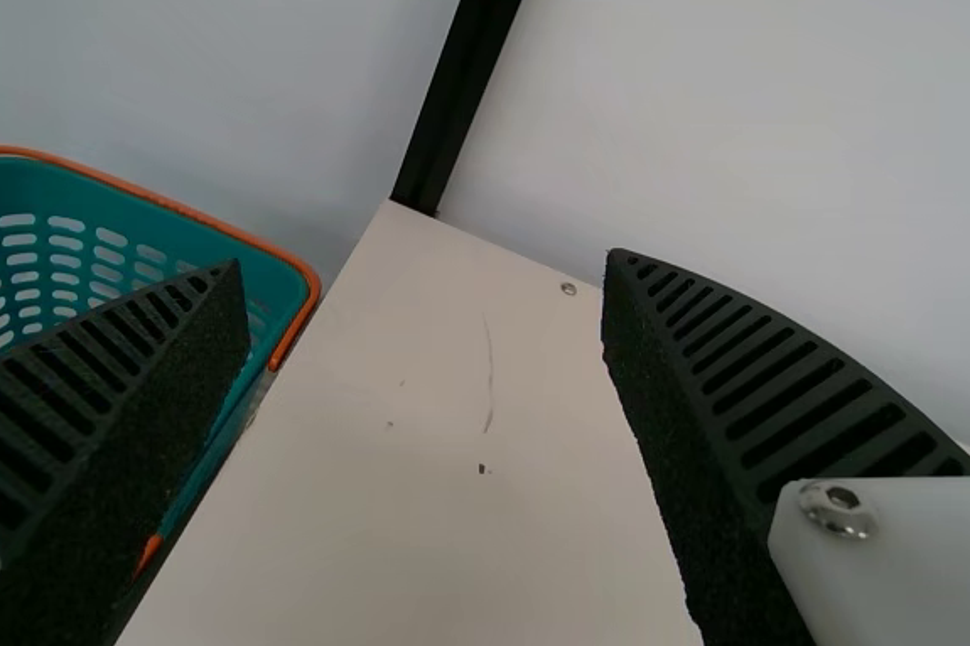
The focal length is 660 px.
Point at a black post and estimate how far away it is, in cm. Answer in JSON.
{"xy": [483, 36], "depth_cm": 46.6}
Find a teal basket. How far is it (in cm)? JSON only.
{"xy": [137, 228], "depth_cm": 50.1}
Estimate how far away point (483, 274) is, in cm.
51.0
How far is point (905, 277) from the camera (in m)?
0.564
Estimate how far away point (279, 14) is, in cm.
52.2
